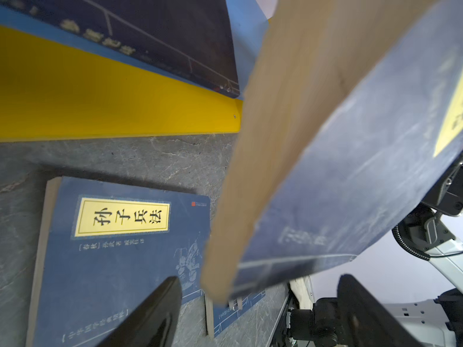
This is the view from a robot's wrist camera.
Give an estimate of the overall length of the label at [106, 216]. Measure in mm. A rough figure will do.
90

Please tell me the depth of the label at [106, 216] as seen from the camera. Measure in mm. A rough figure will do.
185

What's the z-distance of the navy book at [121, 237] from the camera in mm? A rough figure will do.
196

